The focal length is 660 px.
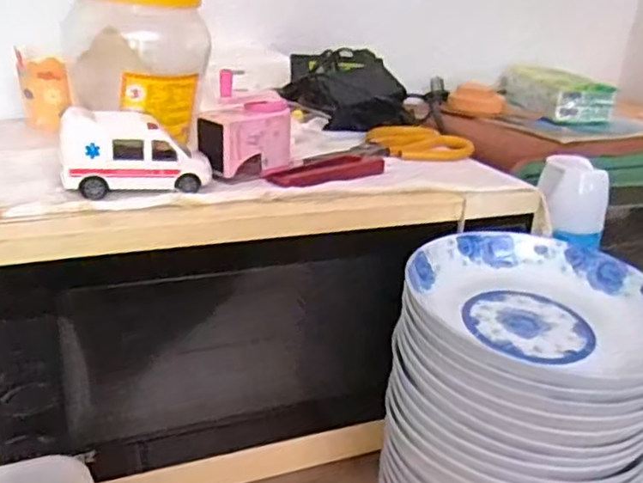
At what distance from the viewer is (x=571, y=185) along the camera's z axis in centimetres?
58.6

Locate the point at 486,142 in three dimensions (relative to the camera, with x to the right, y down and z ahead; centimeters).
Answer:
(18.3, -11.0, 73.7)

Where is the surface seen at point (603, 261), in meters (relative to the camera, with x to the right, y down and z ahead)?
(0.225, 0.016, 0.528)

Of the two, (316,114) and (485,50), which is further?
(485,50)

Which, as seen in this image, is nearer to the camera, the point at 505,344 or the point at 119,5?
the point at 505,344

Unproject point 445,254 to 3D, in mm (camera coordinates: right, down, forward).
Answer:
(100, 11, 534)

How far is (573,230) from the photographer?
59.5 cm

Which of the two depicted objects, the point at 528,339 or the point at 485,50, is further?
the point at 485,50

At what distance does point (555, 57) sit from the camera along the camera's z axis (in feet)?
3.470

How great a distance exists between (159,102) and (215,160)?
0.196 ft

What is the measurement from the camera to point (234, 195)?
1.598 ft

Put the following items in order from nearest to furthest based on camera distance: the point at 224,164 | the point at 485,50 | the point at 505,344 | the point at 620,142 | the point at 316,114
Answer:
1. the point at 505,344
2. the point at 224,164
3. the point at 316,114
4. the point at 620,142
5. the point at 485,50

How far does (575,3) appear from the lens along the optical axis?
1.018 meters

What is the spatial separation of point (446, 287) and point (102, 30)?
351mm

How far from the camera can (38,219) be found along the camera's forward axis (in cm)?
43.6

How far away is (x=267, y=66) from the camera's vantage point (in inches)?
27.18

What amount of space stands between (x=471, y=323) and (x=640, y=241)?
524 millimetres

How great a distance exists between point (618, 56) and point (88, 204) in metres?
0.852

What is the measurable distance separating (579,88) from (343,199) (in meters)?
0.413

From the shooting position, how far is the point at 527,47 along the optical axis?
3.549ft

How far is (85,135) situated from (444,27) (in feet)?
2.716

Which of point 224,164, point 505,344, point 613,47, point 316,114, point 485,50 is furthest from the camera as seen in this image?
point 485,50

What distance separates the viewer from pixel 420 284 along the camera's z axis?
49.9 centimetres
